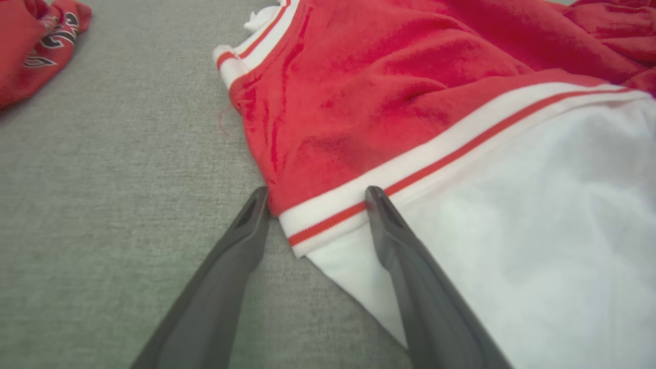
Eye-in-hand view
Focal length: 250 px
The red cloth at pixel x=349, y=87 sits 4.8 inches from the camera.
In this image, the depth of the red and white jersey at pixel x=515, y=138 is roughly 3.9 inches.
